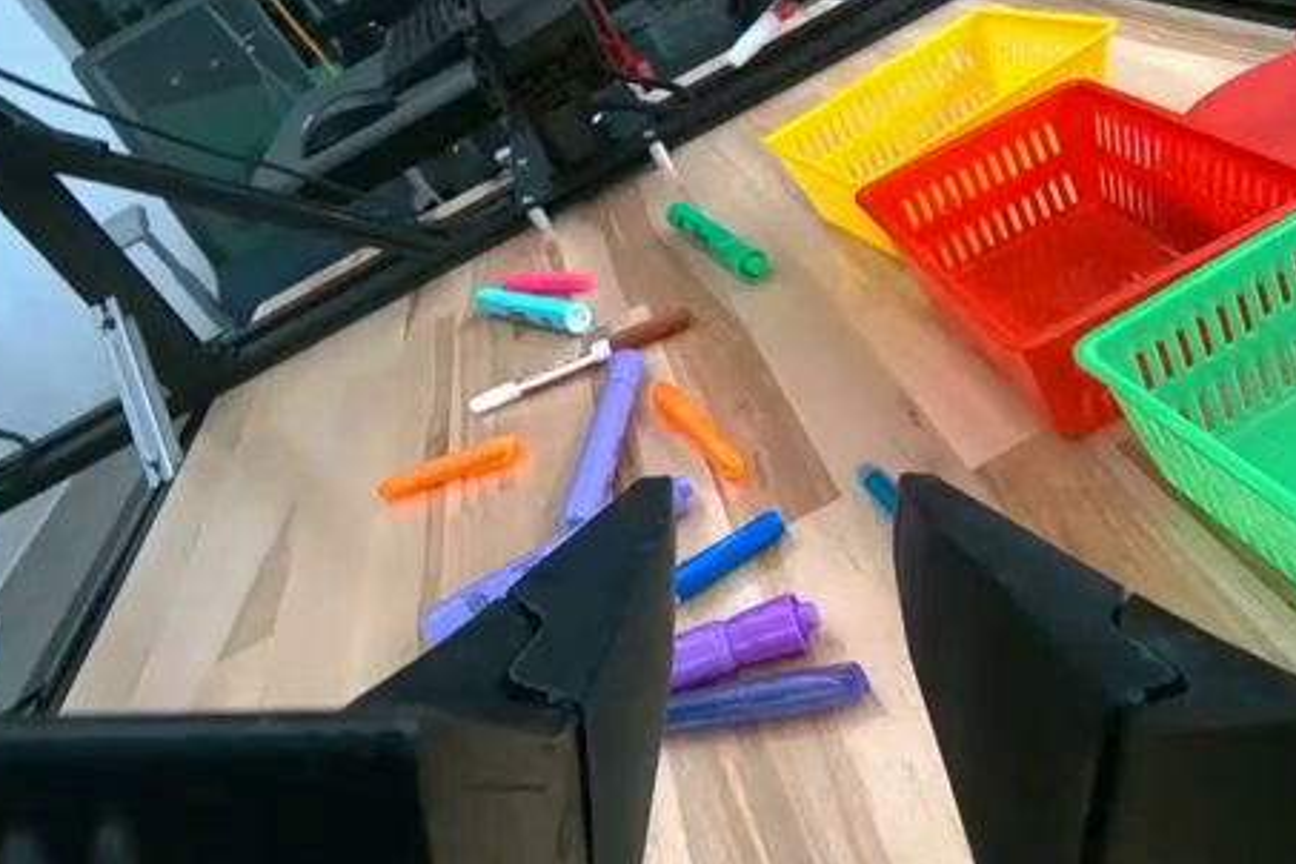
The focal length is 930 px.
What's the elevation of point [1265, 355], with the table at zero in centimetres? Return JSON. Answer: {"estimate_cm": 2.4}
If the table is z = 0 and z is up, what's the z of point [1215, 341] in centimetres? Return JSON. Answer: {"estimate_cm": 3.7}
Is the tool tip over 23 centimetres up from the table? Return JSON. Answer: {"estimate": false}
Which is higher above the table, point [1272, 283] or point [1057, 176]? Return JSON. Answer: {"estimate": "point [1272, 283]"}
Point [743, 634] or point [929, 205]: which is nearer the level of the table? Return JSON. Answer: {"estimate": "point [743, 634]"}
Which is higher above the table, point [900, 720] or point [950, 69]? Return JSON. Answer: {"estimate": "point [950, 69]"}
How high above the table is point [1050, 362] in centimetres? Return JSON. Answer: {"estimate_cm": 4.5}
